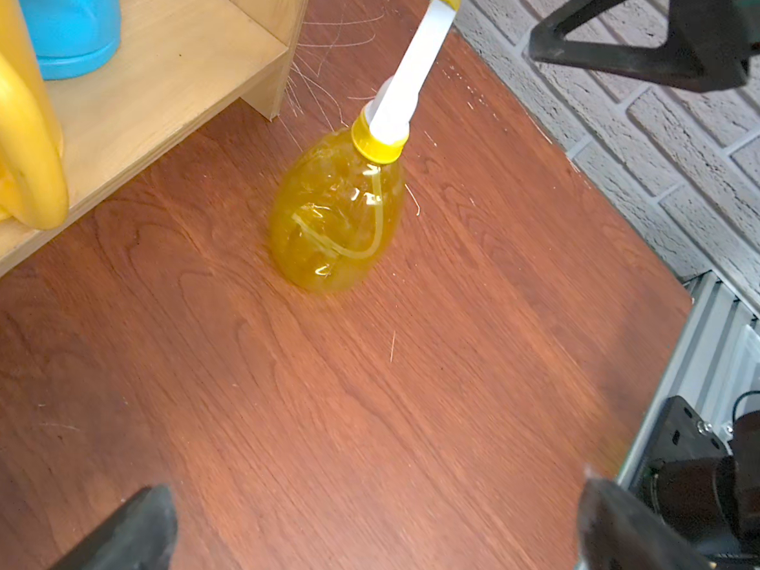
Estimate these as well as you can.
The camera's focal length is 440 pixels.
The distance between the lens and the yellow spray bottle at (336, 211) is 283 millimeters.
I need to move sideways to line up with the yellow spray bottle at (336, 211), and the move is 29 millimeters left.
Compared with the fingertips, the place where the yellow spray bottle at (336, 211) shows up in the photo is higher.
